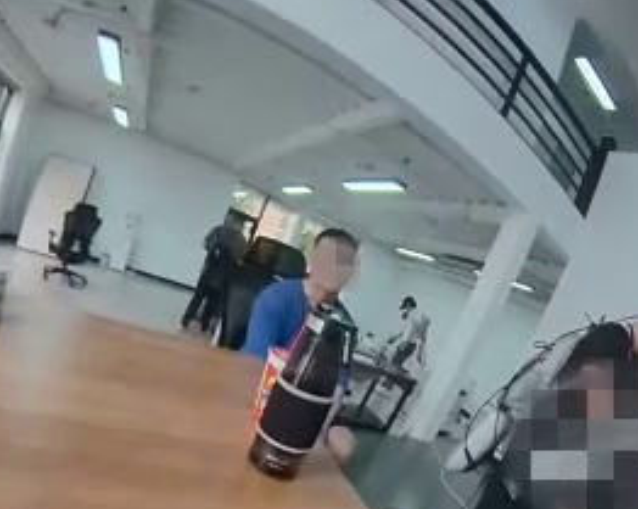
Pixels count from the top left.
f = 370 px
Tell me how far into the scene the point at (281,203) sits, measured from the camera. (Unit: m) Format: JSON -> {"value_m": 5.82}
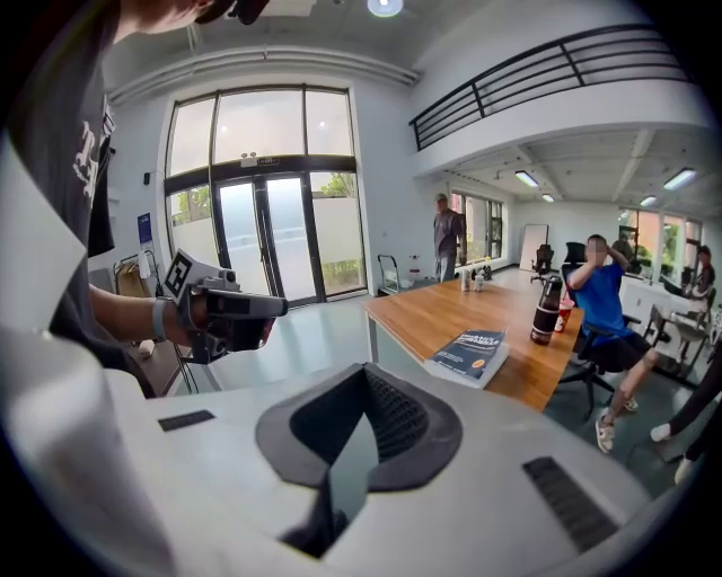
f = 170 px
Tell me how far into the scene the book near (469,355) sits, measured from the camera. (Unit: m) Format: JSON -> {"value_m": 0.43}
